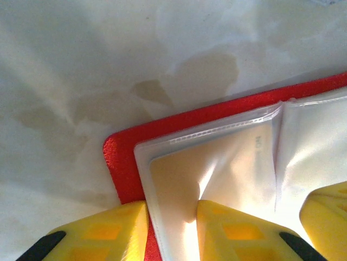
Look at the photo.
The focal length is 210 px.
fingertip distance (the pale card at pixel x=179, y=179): 0.017 m
